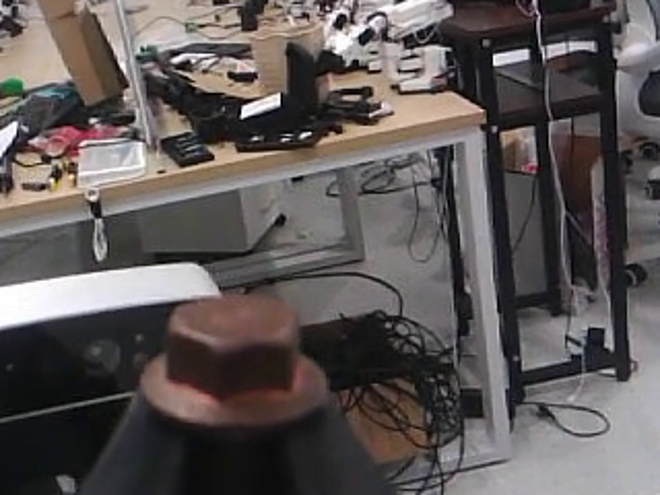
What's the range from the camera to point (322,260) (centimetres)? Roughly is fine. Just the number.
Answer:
305
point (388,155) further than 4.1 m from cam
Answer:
No
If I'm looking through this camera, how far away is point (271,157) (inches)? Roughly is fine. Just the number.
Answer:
69
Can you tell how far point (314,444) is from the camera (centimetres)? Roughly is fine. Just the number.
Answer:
10
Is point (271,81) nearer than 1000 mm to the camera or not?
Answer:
No
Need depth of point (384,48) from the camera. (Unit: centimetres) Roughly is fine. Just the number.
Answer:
200
